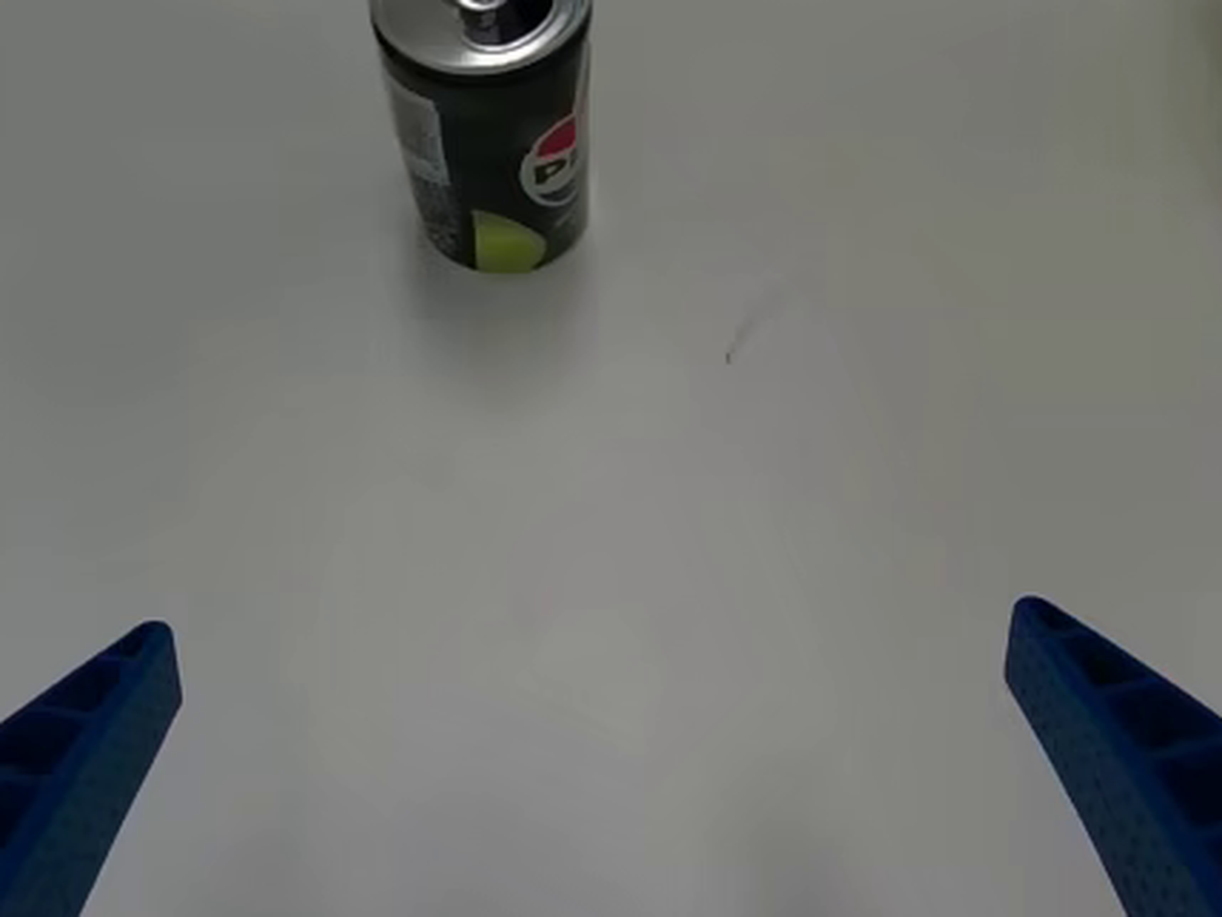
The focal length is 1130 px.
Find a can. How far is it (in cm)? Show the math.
Position in the image: (482, 38)
Edge pixels: (388, 85), (585, 85)
Size in the image = 585 - 388 = 197 px
Physical size ≈ 4.6 cm
Distance = focal length * physical size / size in the image = 1130 * 4.6 / 197 = 26.4 cm
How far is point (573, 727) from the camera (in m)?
0.28
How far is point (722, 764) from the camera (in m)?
0.28
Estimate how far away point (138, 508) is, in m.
0.30
